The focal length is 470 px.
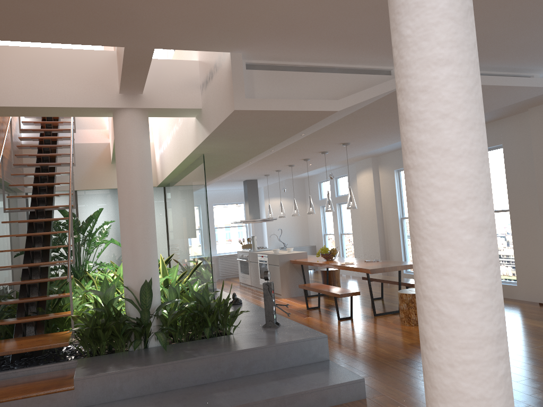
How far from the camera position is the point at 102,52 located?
14.1 feet

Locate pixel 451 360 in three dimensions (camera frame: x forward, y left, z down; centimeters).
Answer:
(57, -22, 19)

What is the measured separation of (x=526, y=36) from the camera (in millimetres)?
3701

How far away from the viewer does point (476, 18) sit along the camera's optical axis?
329 centimetres

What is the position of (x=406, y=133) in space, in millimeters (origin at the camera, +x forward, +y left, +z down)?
(610, -176, -91)

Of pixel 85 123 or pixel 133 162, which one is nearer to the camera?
pixel 133 162

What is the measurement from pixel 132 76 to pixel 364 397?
3.16 meters

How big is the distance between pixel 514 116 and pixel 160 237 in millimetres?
6162

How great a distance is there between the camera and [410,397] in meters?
3.57

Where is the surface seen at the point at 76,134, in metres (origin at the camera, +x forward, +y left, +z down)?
(8.32, 3.46, -1.22)

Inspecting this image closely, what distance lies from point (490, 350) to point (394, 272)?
31.9 feet

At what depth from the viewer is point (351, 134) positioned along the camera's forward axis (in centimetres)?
637

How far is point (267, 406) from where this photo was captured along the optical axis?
3348mm

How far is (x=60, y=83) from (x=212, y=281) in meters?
2.54

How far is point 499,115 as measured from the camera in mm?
6795

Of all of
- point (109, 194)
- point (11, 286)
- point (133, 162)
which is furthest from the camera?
point (109, 194)

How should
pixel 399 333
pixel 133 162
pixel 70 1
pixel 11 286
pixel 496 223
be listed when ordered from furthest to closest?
1. pixel 496 223
2. pixel 11 286
3. pixel 399 333
4. pixel 133 162
5. pixel 70 1

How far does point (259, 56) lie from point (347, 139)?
3.23 metres

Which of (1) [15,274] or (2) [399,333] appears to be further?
(1) [15,274]

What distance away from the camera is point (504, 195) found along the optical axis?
724cm

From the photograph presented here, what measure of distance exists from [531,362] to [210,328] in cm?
287

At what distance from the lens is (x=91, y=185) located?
324 inches

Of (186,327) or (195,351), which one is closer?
(195,351)
